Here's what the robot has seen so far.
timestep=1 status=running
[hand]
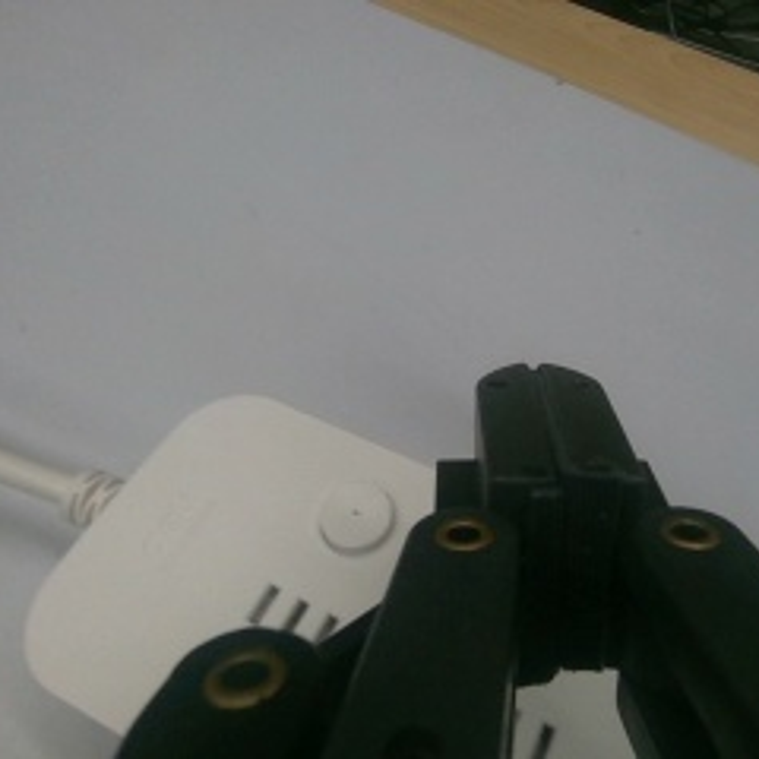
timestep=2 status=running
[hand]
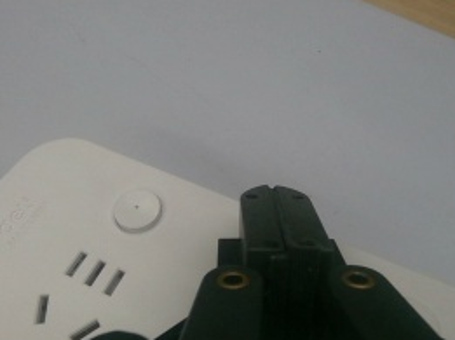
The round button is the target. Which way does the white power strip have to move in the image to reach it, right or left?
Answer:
right
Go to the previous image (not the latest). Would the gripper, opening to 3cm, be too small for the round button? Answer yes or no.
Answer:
no
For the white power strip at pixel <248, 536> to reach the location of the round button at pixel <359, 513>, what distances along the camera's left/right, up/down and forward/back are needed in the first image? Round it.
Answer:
2cm to the right, 0cm up, 0cm forward
